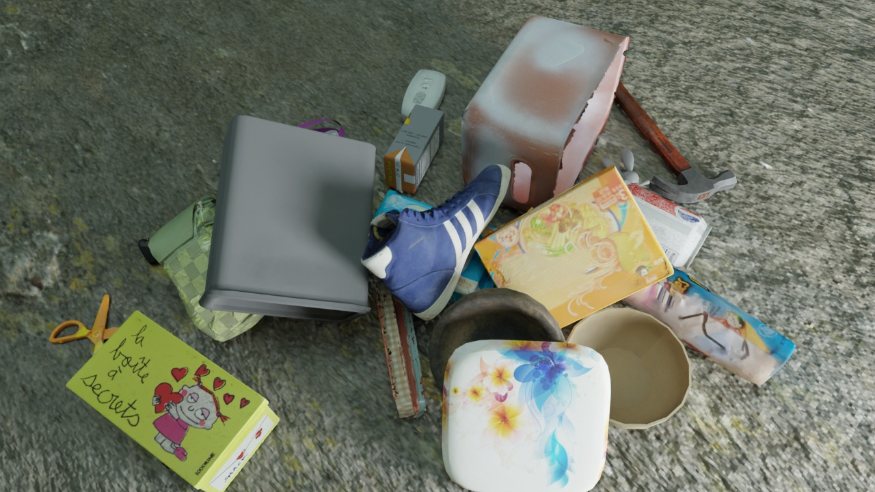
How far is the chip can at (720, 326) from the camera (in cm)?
80.3
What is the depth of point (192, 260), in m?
0.781
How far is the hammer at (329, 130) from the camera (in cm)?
89.7
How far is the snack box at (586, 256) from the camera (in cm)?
78.3
